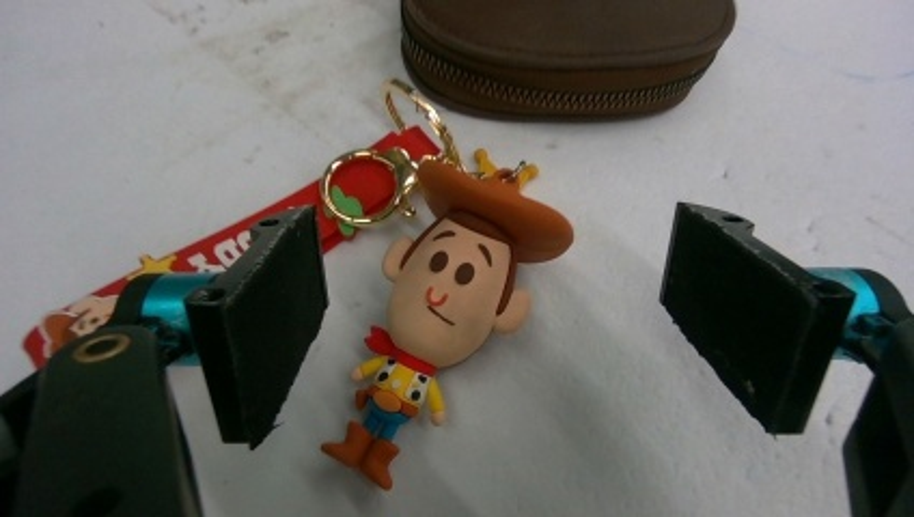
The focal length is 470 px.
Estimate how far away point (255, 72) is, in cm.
16.2
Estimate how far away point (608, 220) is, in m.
0.14
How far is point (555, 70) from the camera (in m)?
0.13
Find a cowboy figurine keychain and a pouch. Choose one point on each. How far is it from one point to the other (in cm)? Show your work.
Cowboy figurine keychain: at (455, 302), depth ≈ 9.8 cm
Pouch: at (505, 59), depth ≈ 13.3 cm
Offset across the image ≈ 6.7 cm
Depth offset = 13.3 − 9.8 = 3.5 cm
Distance = √(offset across the image² + depth offset²) = √(6.7² + 3.5²) = 7.6 cm
